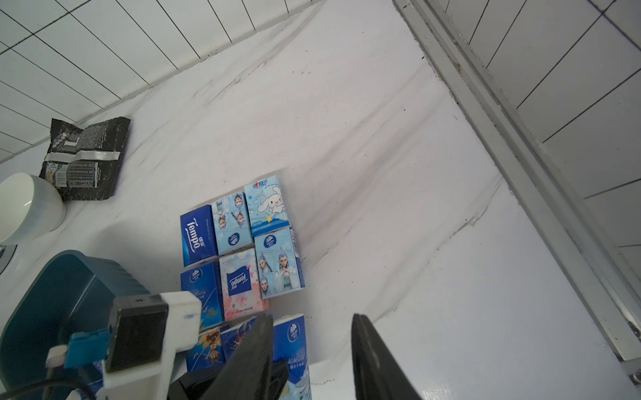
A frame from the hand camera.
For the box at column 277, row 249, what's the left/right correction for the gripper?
Left 4.5cm
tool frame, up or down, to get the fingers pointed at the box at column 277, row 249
Down
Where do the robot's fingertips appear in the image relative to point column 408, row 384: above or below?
Above
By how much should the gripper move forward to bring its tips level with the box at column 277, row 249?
~16.5cm
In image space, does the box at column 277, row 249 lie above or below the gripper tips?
Above
